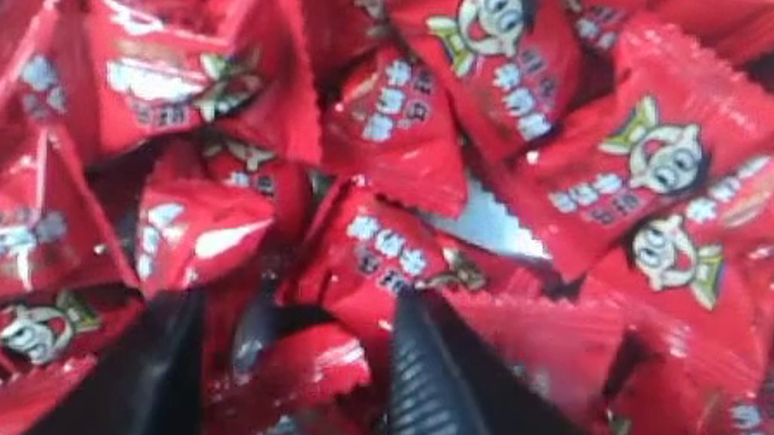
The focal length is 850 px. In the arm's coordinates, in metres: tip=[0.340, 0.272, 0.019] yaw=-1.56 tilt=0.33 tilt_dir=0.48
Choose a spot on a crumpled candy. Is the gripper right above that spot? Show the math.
Crumpled candy: pixel (299, 353)
Where the gripper would land: (306, 329)
Error right in the picture ≈ 0.000 m
Error up in the picture ≈ -0.004 m
Picture right, in the arm's axes = (cos(yaw), sin(yaw)) = (cos(-1.56), sin(-1.56)) = (0.011, -1.000)
Picture up, in the arm's axes = (-sin(yaw), cos(yaw)) = (1.000, 0.011)
Move = error right × picture right + error up × picture up = 0.000 × (0.011, -1.000) + (-0.004) × (1.000, 0.011) = (-0.004, 0.000) m
Target = tip + move = (0.340, 0.272) + (-0.004, 0.000) = (0.336, 0.272) m
Distance to move = √((-0.004)² + 0.000²) = 0.004 m
Lined up (within 0.02 m)? 0.004 < 0.02, so yes
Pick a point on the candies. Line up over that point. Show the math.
Candies: pixel (201, 75)
Where the gripper would land: (306, 329)
Error right in the picture ≈ -0.015 m
Error up in the picture ≈ 0.038 m
Picture right, in the arm's axes = (cos(yaw), sin(yaw)) = (cos(-1.56), sin(-1.56)) = (0.011, -1.000)
Picture up, in the arm's axes = (-sin(yaw), cos(yaw)) = (1.000, 0.011)
Move = error right × picture right + error up × picture up = -0.015 × (0.011, -1.000) + 0.038 × (1.000, 0.011) = (0.038, 0.015) m
Target = tip + move = (0.340, 0.272) + (0.038, 0.015) = (0.378, 0.287) m
Distance to move = √(0.038² + 0.015²) = 0.041 m
Already lined up (within 0.02 m)? 0.041 ≥ 0.02, so no
